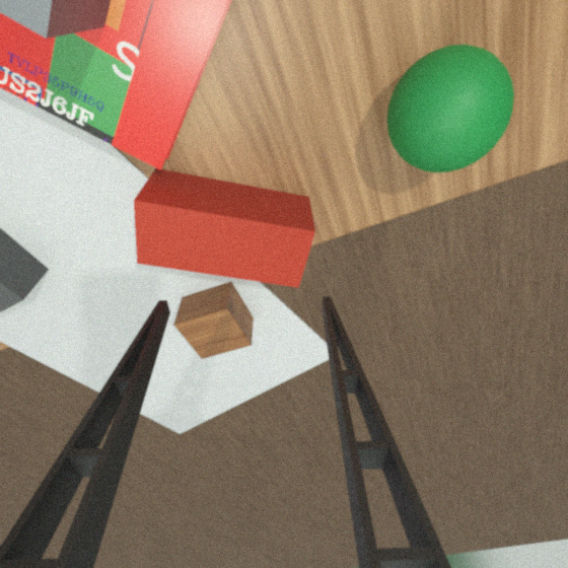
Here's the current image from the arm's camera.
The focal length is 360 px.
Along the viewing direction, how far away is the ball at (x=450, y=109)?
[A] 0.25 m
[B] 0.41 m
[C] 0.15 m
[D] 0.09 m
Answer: C
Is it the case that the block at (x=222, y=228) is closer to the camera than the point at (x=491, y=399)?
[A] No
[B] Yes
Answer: B
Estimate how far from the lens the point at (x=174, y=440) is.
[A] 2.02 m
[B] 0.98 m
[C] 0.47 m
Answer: A
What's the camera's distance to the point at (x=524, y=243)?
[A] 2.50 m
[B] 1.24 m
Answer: B
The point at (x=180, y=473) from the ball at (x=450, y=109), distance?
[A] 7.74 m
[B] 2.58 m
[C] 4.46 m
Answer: B
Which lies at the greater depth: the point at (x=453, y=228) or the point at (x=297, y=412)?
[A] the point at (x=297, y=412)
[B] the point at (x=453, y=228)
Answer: A
